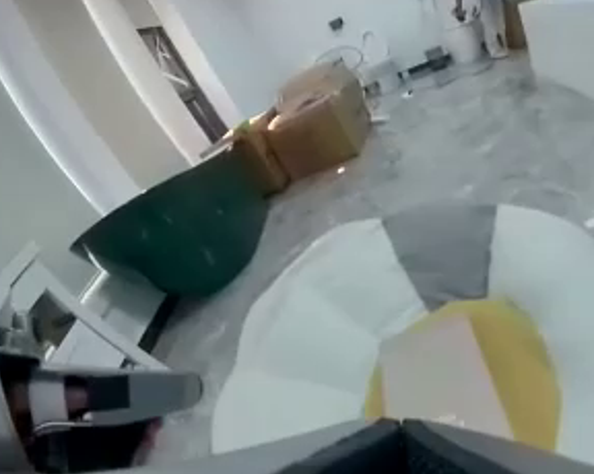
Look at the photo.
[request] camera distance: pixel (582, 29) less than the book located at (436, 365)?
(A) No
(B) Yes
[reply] (A) No
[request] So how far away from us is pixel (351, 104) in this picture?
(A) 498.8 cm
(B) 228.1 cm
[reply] (B) 228.1 cm
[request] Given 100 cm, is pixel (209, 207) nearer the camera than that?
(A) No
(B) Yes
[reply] (A) No
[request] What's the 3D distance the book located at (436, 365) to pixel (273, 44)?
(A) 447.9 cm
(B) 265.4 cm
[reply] (A) 447.9 cm
